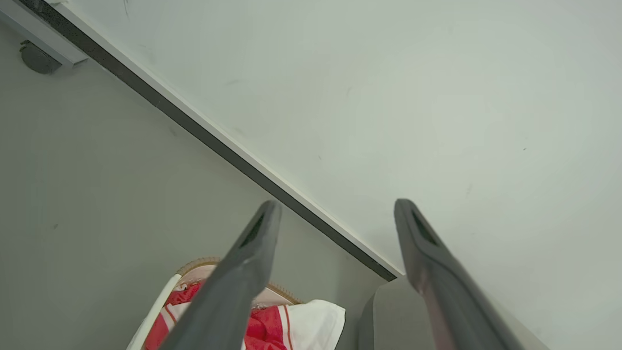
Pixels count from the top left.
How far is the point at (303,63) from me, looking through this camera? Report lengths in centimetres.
63.4 cm

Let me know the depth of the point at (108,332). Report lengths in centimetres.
41.2 cm

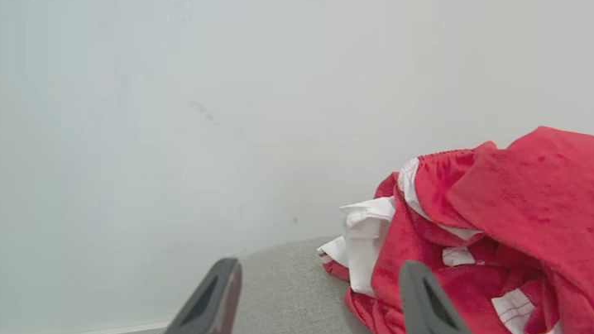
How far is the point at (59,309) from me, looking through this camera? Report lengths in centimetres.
64.5 cm

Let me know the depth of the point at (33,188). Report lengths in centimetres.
58.7 cm

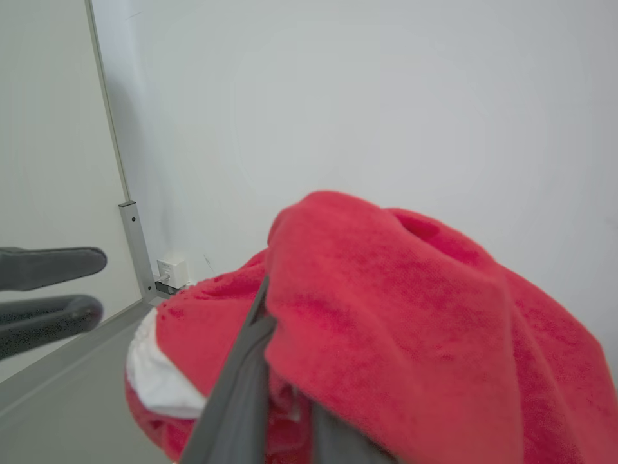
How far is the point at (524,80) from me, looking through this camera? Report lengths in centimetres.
40.6 cm

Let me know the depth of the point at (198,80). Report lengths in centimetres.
61.8 cm

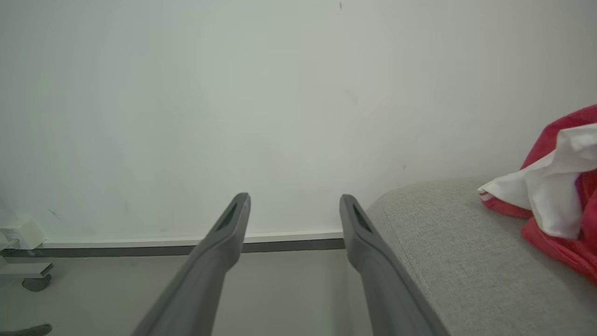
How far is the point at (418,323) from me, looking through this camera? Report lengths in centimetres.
5.5 cm

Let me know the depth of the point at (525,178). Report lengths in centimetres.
19.3 cm

